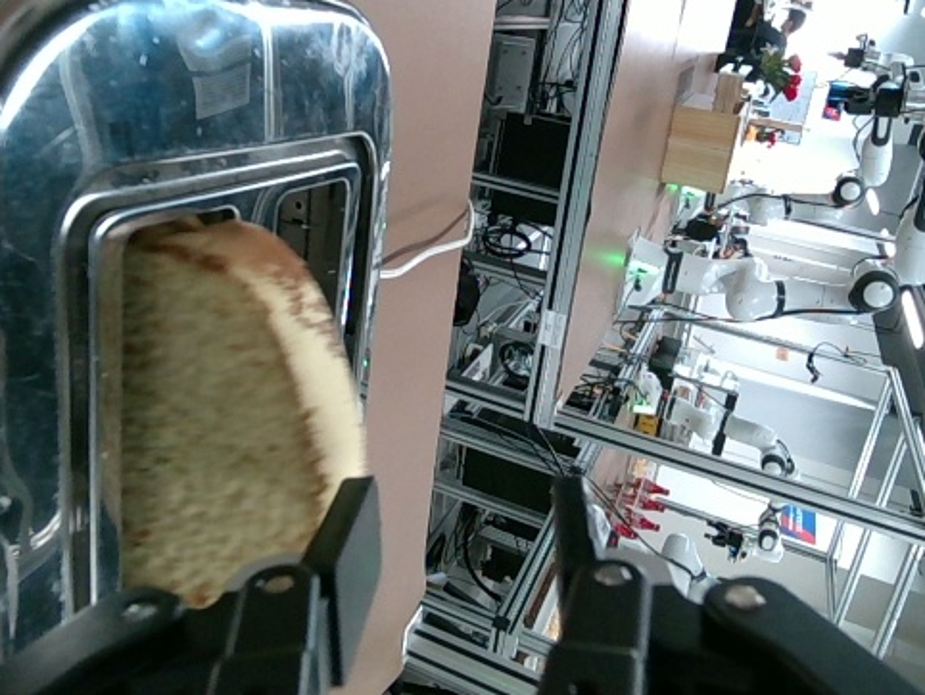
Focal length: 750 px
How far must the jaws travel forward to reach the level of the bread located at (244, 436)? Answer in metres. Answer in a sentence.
Along the tool axis, the bread located at (244, 436) sits beyond the tool tip by 0.013 m.

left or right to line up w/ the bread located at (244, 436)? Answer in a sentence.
The lateral correction needed for the bread located at (244, 436) is to the left.

